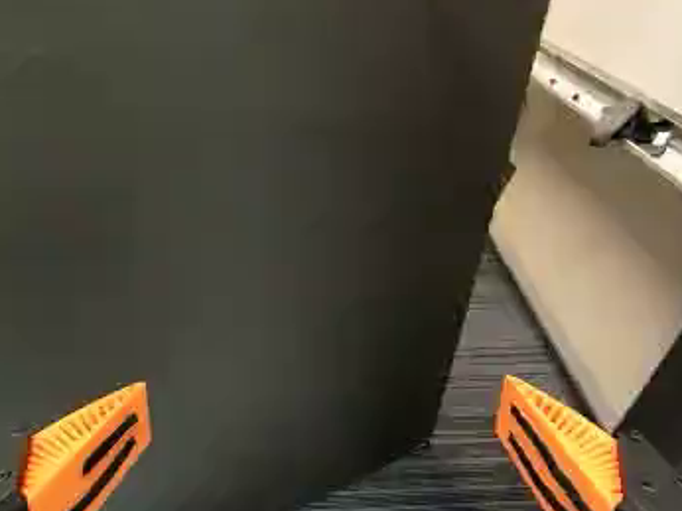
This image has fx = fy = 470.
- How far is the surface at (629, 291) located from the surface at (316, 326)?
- Approximately 853 millimetres
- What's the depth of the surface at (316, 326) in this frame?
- Approximately 702 millimetres
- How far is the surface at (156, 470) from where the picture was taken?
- Approximately 701 millimetres
